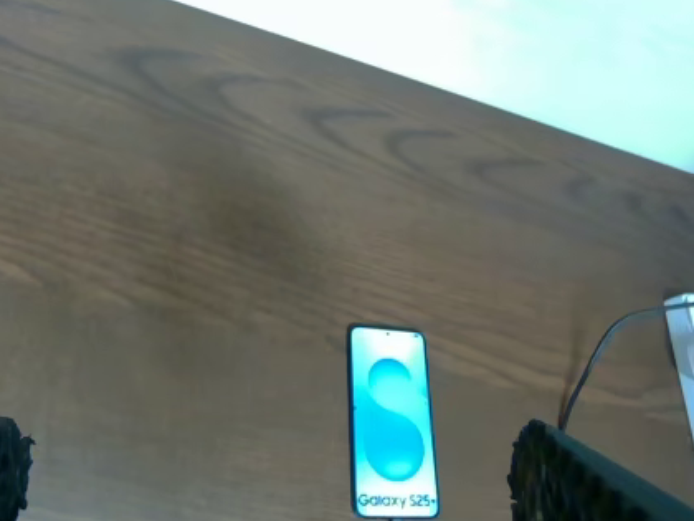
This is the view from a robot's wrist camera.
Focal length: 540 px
Q: The phone at [387, 420] closer than 30 centimeters to the fingertips? Answer yes or no.
A: no
